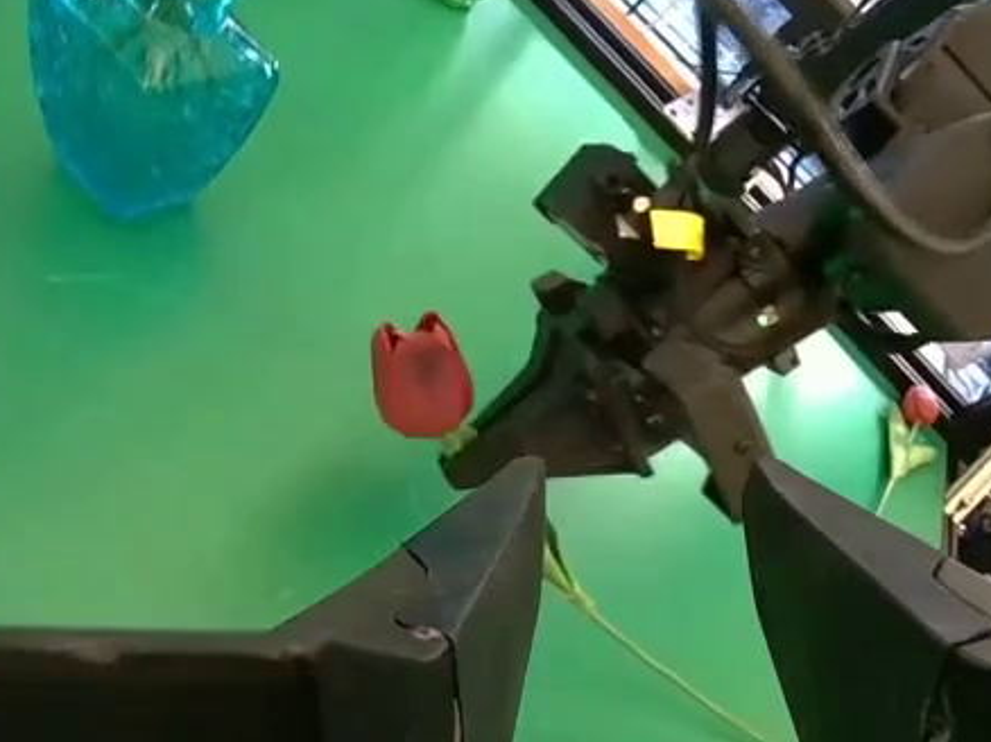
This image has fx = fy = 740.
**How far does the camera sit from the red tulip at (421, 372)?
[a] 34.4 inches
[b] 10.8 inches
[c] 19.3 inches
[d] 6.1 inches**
[b]

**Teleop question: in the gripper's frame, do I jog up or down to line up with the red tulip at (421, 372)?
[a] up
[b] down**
[b]

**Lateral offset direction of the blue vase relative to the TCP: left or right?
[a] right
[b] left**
[b]

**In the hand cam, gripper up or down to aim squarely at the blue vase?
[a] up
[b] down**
[a]

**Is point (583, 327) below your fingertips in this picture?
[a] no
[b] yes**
[a]

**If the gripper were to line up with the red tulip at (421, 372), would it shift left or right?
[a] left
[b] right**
[a]

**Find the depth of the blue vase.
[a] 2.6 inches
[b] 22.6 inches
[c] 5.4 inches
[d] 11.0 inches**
[d]

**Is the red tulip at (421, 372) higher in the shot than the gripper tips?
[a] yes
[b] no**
[a]

